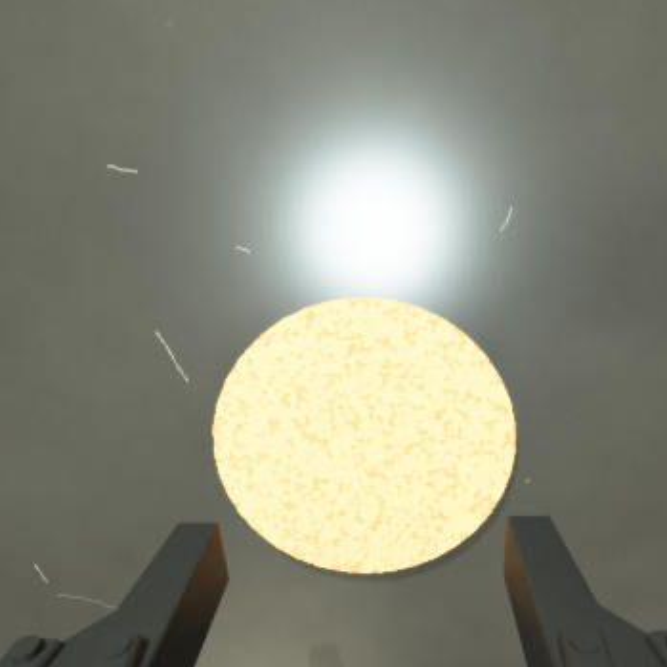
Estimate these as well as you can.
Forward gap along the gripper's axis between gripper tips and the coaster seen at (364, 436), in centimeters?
4.4 cm.
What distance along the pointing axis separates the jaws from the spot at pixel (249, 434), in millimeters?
43 mm.
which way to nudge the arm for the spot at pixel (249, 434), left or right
Left.
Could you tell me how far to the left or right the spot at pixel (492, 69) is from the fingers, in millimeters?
Right by 30 mm.
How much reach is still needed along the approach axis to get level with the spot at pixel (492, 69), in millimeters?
53 mm.
